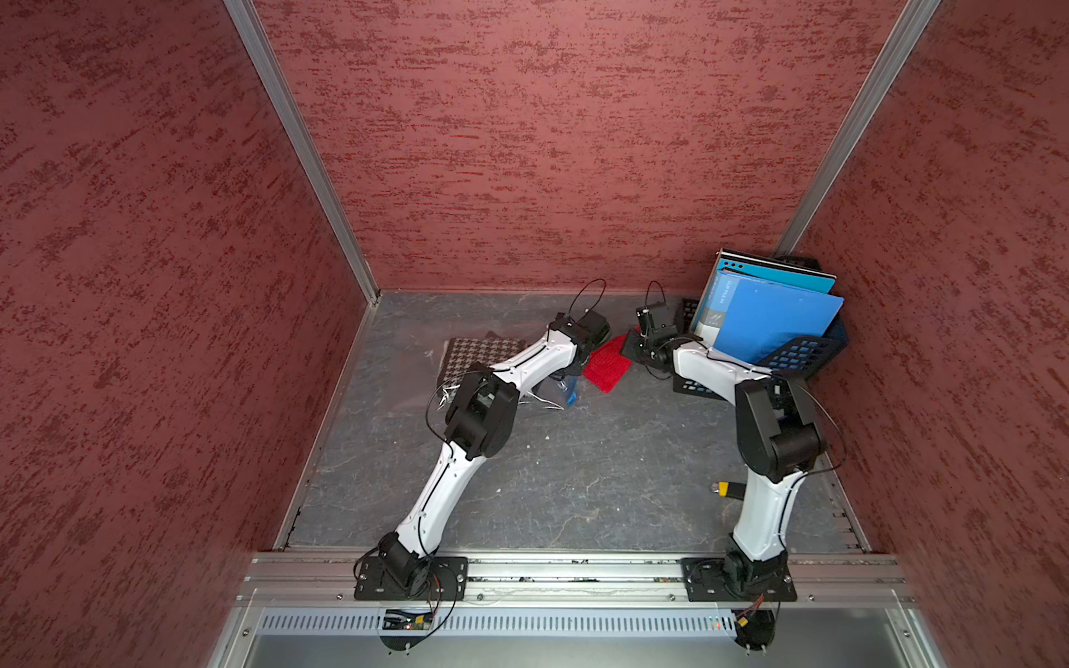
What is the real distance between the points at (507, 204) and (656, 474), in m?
0.735
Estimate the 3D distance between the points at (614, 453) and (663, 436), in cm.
12.7
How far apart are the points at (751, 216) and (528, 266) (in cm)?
61.5
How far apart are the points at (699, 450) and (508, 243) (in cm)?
71.8
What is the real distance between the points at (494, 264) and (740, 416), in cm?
81.8
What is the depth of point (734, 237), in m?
1.108
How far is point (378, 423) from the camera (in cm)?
95.9
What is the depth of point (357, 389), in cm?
102.0
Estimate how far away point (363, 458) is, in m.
0.906
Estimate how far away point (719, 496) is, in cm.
85.7
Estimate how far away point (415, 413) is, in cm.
97.6
